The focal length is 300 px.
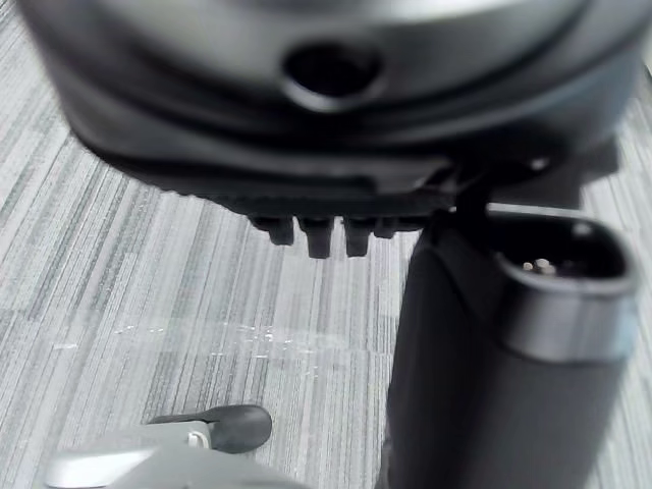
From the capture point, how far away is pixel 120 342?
1.730 ft

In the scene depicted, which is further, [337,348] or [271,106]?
[337,348]

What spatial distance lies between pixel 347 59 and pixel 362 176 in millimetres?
24

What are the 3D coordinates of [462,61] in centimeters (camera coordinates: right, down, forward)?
(1.5, -2.6, 3.8)

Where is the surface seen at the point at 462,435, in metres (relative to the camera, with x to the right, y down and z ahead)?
(0.021, 0.029, 0.052)

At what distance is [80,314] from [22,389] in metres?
0.14

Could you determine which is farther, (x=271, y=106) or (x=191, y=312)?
(x=191, y=312)

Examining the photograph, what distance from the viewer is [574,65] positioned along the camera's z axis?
0.129ft

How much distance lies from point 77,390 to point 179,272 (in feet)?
0.79

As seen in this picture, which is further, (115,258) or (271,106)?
(115,258)

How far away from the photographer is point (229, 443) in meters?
0.49

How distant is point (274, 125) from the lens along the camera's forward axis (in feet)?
0.14

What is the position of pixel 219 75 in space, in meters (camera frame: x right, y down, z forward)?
(-0.022, -0.034, 0.056)

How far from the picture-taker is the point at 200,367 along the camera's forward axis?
0.55m

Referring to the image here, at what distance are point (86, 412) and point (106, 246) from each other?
11.13 inches

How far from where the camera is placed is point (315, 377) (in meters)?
0.58

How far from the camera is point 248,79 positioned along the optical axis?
0.183ft

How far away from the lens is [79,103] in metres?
0.06

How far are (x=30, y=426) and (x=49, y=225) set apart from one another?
336mm

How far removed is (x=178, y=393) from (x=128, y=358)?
0.343 ft

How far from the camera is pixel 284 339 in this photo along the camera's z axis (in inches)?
23.42
